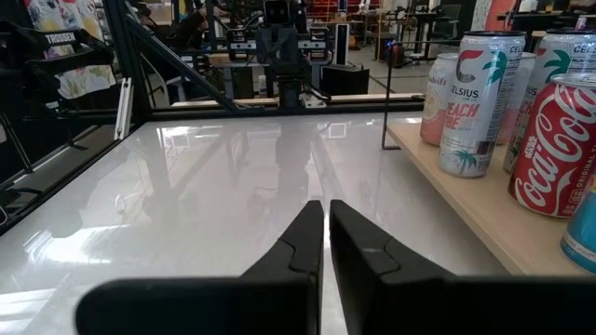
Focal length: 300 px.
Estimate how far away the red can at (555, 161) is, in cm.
26.0
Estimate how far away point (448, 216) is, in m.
0.365
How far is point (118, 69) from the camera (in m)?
0.730
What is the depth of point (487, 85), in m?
0.305
